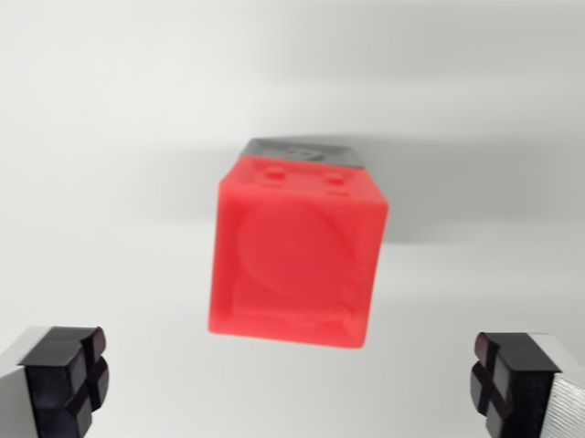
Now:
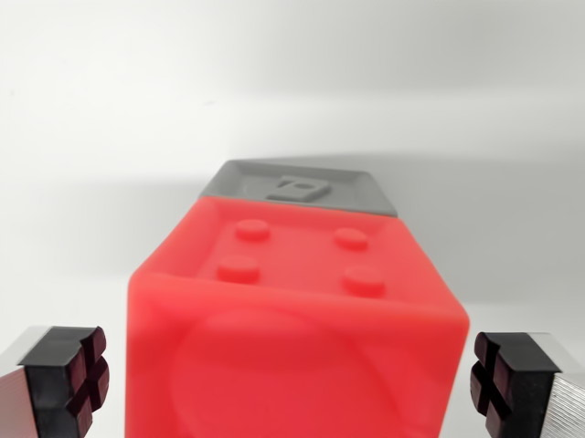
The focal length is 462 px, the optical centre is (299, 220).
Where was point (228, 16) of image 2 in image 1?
[253, 39]
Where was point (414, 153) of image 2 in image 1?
[382, 133]
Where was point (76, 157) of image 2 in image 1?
[145, 136]
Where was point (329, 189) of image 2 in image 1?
[322, 156]
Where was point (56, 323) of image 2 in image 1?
[126, 257]
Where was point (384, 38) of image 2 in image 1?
[360, 54]
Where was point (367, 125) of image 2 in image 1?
[349, 113]
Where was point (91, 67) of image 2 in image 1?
[158, 73]
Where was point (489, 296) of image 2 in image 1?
[437, 237]
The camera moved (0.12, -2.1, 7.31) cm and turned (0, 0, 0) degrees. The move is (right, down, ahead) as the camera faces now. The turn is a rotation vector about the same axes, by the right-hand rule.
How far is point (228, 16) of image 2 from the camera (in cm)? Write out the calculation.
Same point in image 1: (253, 39)
Lens distortion: small
With the camera's turn undone = (253, 39) rotated by (0, 0, 0) degrees = (253, 39)
Parallax in x = 253 - 228 = 25 px
Pixels from centre = 253 - 299 = -46 px
Depth = (focal length * move right - pixels from centre * move ahead) / parallax = (462 * 0.12 - (-46) * 7.31) / 25 = (55.44 - (-336.26)) / 25 = 391.7 / 25 = 15.7 cm
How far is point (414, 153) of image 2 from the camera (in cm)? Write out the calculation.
Same point in image 1: (382, 133)
Lens distortion: small
With the camera's turn undone = (382, 133) rotated by (0, 0, 0) degrees = (382, 133)
Parallax in x = 382 - 414 = -32 px
Pixels from centre = 382 - 299 = 83 px
Depth = (focal length * move right - pixels from centre * move ahead) / parallax = (462 * 0.12 - 83 * 7.31) / (-32) = (55.44 - 606.73) / (-32) = -551.29 / (-32) = 17.2 cm
